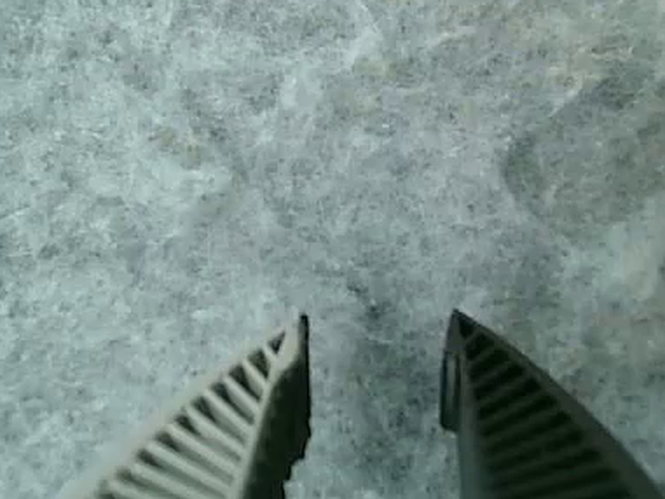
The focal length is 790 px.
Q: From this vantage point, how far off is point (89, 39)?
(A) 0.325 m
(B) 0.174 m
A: B
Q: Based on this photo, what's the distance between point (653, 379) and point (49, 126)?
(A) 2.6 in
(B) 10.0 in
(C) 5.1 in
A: C
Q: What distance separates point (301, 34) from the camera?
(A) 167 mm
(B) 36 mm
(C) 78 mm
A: A
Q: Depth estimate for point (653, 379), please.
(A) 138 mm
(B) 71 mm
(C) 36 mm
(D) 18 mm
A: A
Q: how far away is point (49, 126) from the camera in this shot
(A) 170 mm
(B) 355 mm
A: A
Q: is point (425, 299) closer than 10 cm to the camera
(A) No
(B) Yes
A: A
